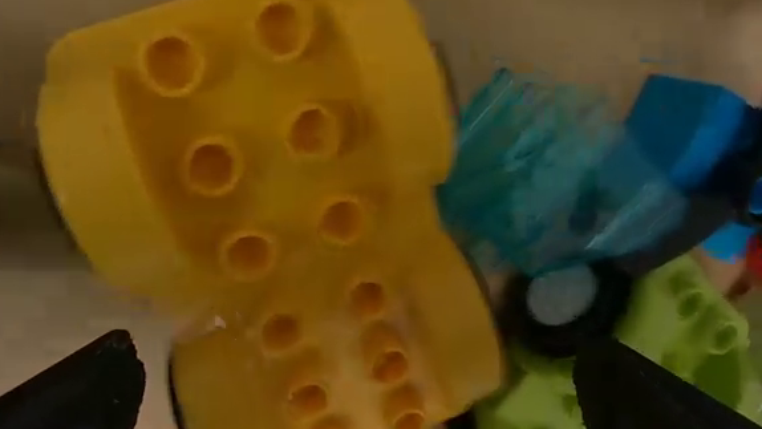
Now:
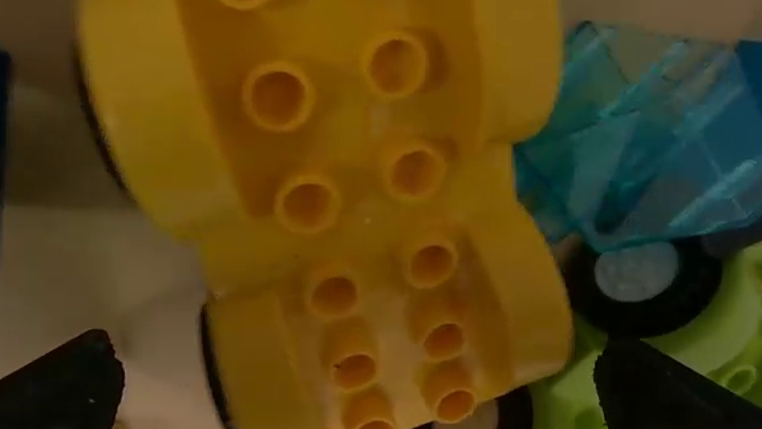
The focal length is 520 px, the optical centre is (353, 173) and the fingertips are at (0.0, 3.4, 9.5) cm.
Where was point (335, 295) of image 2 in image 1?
[280, 334]
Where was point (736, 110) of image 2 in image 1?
[622, 146]
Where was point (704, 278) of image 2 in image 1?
[613, 299]
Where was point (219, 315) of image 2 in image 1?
[180, 355]
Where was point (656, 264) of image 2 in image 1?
[577, 287]
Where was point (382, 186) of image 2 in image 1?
[314, 234]
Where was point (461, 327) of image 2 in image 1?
[403, 354]
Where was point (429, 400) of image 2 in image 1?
[384, 423]
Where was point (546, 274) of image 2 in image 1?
[473, 301]
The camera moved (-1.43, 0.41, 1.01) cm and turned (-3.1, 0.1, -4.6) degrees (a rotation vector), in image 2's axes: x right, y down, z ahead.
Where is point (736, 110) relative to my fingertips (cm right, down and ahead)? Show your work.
In image 1: (622, 146)
Lens distortion: small
Without the rotation = (622, 146) rotated by (3.1, -0.1, 4.6) degrees = (624, 139)
Disparity in x = 624 - 736 = -112 px
Pixels from centre = 624 - 353 = 271 px
Depth = (focal length · move right - pixels from centre · move ahead) / disparity = (520 · (-1.43) - 271 · 1.01) / (-112) = (-743.6 - 273.71) / (-112) = -1017.31 / (-112) = 9.1 cm
Right of the camera = (x - centre x) · depth / focal length = (736 - 353) · 9.1 / 520 = 6.7 cm
Down from the camera = (y - centre y) · depth / focal length = (110 - 173) · 9.1 / 520 = -1.1 cm
From the fingertips = (right, down, depth) - fingertips = (6.7, -1.1, 9.1) - (0.0, 3.4, 9.5) = (6.7, -4.5, -0.4) cm
Would closing now pinch that exact spot? no
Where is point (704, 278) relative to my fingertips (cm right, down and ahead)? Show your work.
In image 1: (613, 299)
Lens distortion: small
Without the rotation = (613, 299) rotated by (3.1, -0.1, 4.6) degrees = (599, 290)
Disparity in x = 599 - 704 = -105 px
Pixels from centre = 599 - 353 = 246 px
Depth = (focal length · move right - pixels from centre · move ahead) / disparity = (520 · (-1.43) - 246 · 1.01) / (-105) = (-743.6 - 248.46) / (-105) = -992.06 / (-105) = 9.4 cm
Right of the camera = (x - centre x) · depth / focal length = (704 - 353) · 9.4 / 520 = 6.3 cm
Down from the camera = (y - centre y) · depth / focal length = (278 - 173) · 9.4 / 520 = 1.9 cm
From the fingertips = (right, down, depth) - fingertips = (6.3, 1.9, 9.4) - (0.0, 3.4, 9.5) = (6.3, -1.5, -0.1) cm
Would closing now pinch that exact spot? no
